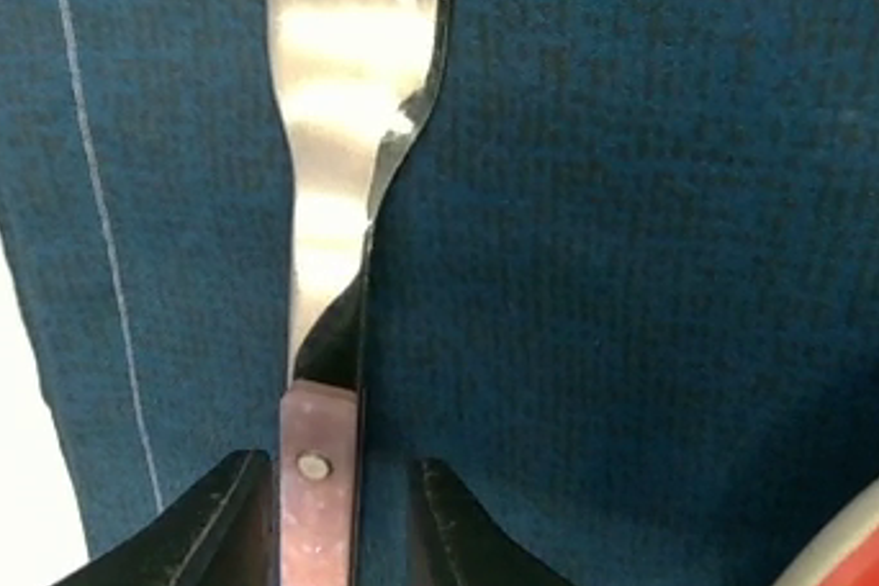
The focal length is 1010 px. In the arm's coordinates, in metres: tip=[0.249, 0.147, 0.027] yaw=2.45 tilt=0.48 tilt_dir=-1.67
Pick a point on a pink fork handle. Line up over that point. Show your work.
Pink fork handle: pixel (319, 412)
Going straight down, the gripper lands at: (350, 456)
Offset right in the image ≈ -0.004 m
Offset up in the image ≈ 0.007 m
Image right, in the arm's axes = (cos(yaw), sin(yaw)) = (cos(2.45), sin(2.45)) = (-0.770, 0.638)
Image up, in the arm's axes = (-sin(yaw), cos(yaw)) = (-0.638, -0.770)
Move = offset right * image right + offset up * image up = -0.004 * (-0.770, 0.638) + 0.007 * (-0.638, -0.770) = (-0.001, -0.008) m
Goal = tip + move = (0.249, 0.147) + (-0.001, -0.008) = (0.248, 0.139) m
Length of the move = sqrt((-0.001)^2 + (-0.008)^2) = 0.008 m
Lined up before moving (within 0.02 m)? 0.008 < 0.02, so yes
